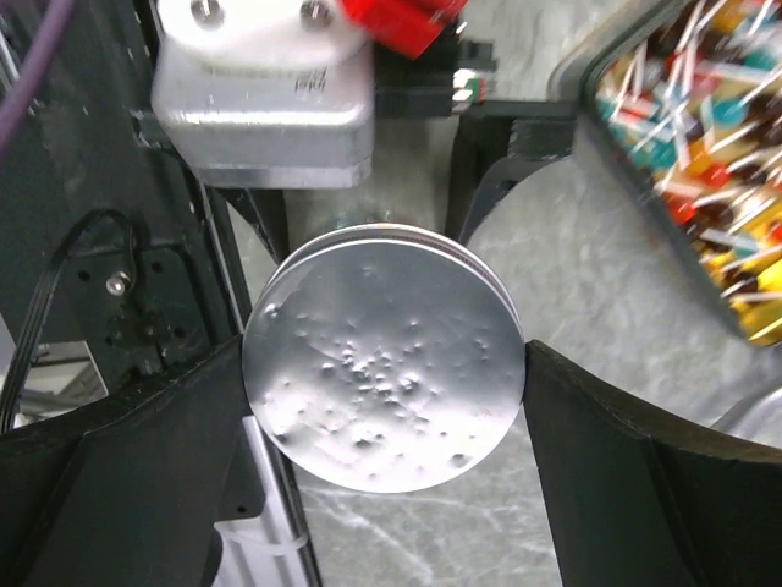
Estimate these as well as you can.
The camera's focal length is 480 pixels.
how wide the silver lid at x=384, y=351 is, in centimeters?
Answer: 8.0
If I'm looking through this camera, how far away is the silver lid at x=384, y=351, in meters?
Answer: 0.135
